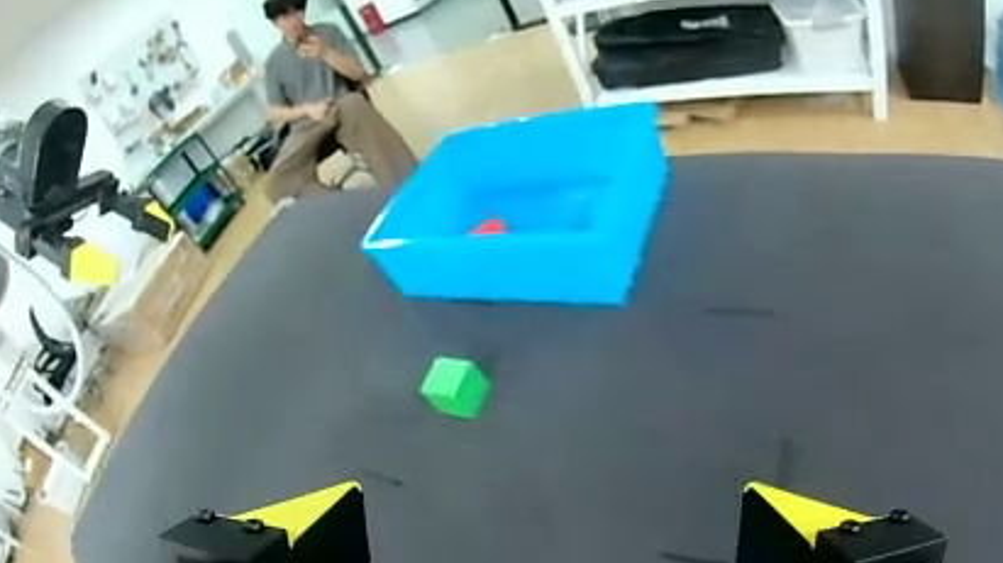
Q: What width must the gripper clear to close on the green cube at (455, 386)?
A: 0.044 m.
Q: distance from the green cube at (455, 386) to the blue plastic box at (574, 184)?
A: 0.240 m.
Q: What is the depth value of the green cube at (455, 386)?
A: 0.336 m.
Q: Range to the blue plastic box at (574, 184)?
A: 0.483 m.
